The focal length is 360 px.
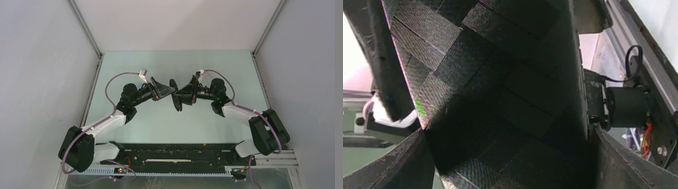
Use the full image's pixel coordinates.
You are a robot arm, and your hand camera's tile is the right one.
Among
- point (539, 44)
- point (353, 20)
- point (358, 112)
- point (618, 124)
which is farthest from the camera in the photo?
point (358, 112)

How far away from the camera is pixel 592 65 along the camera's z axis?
0.866 metres

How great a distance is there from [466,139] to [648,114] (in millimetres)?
447

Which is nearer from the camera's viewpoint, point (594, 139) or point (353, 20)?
point (594, 139)

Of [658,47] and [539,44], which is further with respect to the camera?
[658,47]

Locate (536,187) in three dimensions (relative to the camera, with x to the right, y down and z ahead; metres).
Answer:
(0.010, 0.034, 0.129)

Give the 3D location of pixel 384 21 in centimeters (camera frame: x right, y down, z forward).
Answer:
(-6.1, -3.5, 17.3)

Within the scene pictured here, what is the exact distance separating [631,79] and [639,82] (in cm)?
2.1

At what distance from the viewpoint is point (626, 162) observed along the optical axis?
99 mm

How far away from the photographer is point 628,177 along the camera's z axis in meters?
0.092

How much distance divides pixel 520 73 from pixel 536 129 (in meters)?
0.020

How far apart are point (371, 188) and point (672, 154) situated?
451 mm

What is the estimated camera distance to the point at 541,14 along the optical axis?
10.9cm

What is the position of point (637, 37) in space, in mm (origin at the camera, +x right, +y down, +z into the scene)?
(214, -96, 592)

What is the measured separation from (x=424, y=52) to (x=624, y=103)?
1.446ft

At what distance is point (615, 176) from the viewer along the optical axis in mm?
103

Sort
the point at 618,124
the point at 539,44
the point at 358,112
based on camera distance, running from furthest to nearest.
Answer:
the point at 358,112
the point at 618,124
the point at 539,44

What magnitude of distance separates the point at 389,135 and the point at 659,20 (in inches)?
17.24

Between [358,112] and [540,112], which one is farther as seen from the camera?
[358,112]

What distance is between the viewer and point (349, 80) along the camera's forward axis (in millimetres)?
870

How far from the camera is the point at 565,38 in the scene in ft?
0.375

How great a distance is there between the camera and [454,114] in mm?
122

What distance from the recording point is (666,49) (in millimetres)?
501
